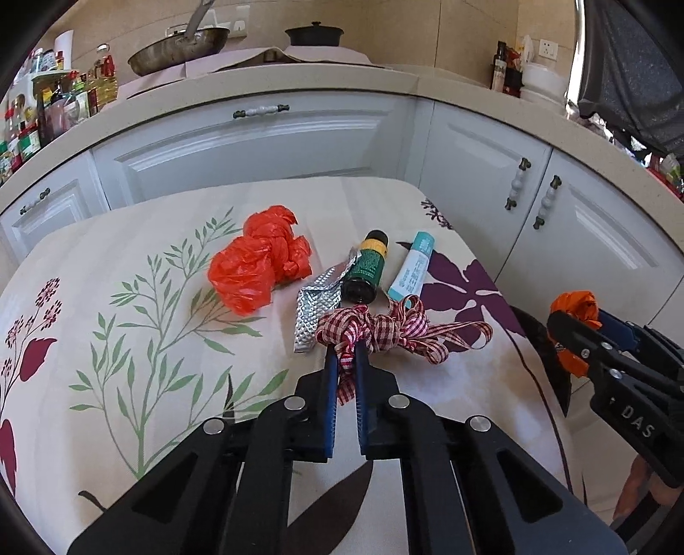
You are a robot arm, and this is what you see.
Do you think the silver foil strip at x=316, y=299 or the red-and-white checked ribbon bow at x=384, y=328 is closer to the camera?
red-and-white checked ribbon bow
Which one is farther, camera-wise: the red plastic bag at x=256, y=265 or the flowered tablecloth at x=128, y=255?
flowered tablecloth
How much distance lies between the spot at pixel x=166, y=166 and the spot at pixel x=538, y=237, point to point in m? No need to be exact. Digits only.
0.78
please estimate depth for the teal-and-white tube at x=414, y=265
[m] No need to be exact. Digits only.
0.20
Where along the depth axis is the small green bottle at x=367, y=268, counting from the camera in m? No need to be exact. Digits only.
0.18
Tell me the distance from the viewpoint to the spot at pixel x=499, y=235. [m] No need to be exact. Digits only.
0.51
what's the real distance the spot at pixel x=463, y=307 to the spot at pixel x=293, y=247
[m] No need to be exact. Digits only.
0.13
